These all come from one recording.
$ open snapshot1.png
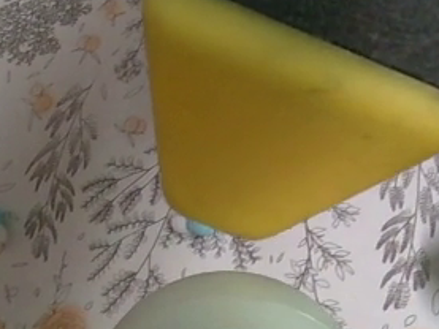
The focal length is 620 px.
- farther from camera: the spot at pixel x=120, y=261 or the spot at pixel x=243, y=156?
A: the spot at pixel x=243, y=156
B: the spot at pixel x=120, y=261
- B
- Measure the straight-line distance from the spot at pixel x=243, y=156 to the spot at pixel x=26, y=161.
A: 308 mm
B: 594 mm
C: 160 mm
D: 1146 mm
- A
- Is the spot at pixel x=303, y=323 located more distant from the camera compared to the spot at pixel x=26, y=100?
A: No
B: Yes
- A
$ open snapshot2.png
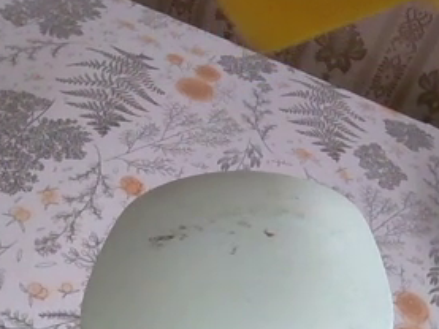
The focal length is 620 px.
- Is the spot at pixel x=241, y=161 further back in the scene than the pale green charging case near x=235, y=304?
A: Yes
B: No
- A
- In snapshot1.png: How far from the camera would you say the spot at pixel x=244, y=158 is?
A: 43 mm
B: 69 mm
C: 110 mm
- B
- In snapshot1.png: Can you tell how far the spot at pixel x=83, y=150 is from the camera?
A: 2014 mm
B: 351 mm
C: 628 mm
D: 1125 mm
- B
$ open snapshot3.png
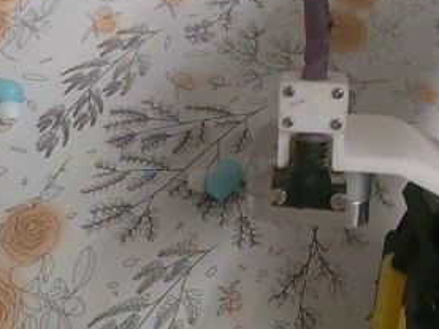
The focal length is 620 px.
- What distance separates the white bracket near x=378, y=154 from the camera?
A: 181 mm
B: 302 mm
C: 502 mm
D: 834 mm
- A
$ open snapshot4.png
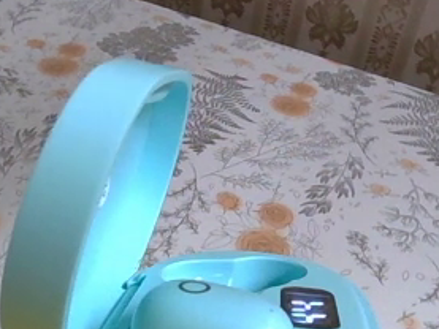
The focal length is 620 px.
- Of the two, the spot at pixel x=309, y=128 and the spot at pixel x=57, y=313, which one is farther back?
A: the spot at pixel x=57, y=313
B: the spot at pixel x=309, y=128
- B
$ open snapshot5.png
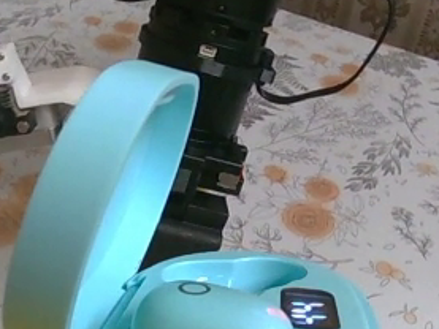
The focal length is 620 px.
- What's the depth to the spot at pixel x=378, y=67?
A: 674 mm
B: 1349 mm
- A
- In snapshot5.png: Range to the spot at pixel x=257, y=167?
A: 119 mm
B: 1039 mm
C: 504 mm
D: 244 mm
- C
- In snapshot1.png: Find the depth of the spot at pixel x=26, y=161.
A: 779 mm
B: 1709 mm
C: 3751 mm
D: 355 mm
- D
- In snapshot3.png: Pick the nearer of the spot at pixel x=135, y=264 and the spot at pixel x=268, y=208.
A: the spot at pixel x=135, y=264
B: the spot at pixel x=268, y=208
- B
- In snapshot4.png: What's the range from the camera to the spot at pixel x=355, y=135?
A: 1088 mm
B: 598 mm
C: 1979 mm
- B
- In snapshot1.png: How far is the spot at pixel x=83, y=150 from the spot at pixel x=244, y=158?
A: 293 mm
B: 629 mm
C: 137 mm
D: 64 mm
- A
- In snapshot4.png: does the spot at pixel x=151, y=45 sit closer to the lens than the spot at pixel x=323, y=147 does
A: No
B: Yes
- A
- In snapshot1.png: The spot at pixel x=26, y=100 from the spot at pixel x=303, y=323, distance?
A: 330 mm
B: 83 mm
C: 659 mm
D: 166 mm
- A
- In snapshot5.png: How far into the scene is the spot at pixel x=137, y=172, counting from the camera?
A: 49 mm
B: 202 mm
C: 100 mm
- C
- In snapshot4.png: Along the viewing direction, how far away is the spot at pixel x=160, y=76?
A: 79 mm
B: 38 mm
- A
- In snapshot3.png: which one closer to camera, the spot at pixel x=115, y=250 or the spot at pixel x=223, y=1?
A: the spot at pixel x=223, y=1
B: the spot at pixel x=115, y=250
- B
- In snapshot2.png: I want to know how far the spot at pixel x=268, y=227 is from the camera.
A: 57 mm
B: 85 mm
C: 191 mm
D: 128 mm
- B
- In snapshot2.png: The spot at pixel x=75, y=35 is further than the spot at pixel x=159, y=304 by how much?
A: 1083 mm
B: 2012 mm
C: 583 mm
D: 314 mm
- C
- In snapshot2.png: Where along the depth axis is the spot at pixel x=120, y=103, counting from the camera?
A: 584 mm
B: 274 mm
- A
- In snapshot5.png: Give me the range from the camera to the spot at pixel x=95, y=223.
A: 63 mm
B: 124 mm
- A
